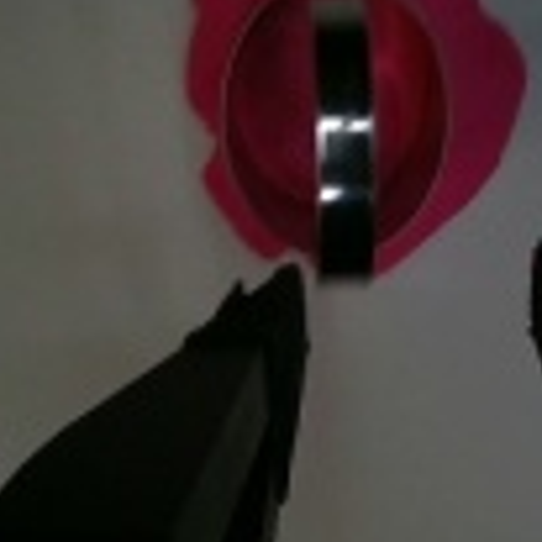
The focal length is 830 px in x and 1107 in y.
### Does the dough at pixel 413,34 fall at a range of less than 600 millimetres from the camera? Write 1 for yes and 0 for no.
1

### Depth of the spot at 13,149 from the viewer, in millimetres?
The spot at 13,149 sits about 258 millimetres away.

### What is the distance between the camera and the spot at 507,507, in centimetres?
Approximately 29.2 centimetres.

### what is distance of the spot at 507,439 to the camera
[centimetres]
Estimated at 28.4 centimetres.

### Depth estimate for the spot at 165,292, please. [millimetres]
Close to 269 millimetres.

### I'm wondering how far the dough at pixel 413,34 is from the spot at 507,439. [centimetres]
About 11.3 centimetres, straight-line.

